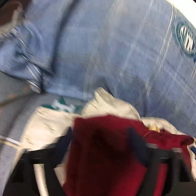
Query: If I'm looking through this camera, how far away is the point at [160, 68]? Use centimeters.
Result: 18.8 cm or so.
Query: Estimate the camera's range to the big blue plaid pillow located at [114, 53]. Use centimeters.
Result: About 18.7 cm from the camera.
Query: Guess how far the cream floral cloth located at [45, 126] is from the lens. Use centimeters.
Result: Close to 15.6 cm.
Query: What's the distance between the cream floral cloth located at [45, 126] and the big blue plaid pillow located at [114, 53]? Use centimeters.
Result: Approximately 21.1 cm.
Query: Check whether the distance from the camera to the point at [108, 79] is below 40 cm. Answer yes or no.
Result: yes
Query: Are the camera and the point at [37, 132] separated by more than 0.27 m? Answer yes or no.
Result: no
